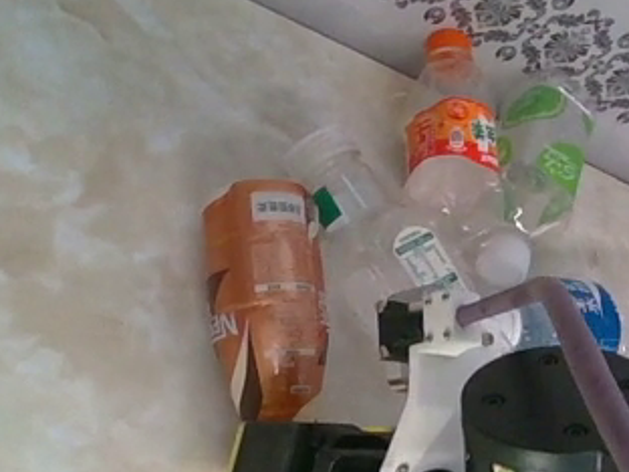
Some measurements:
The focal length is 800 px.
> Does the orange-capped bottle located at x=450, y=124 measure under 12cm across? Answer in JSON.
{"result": true}
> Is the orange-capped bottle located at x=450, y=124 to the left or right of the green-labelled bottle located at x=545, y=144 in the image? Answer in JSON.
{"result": "left"}
